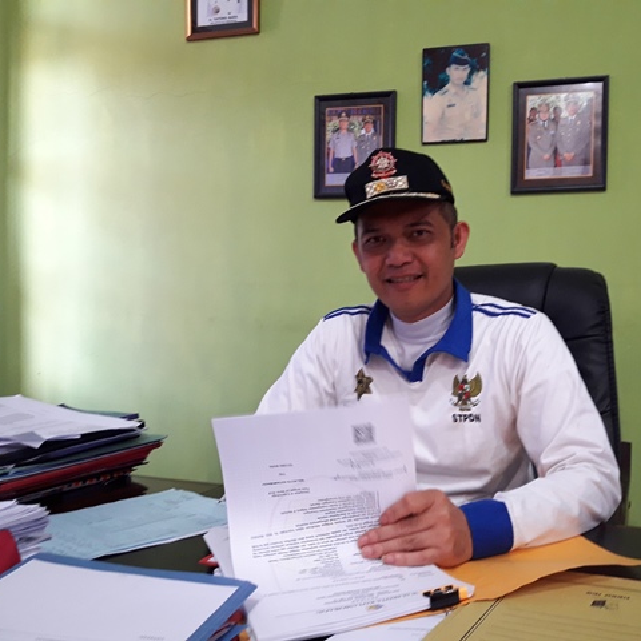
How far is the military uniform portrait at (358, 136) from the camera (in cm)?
226.8
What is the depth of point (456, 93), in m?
2.17
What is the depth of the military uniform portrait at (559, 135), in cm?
208.0
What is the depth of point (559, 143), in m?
2.07
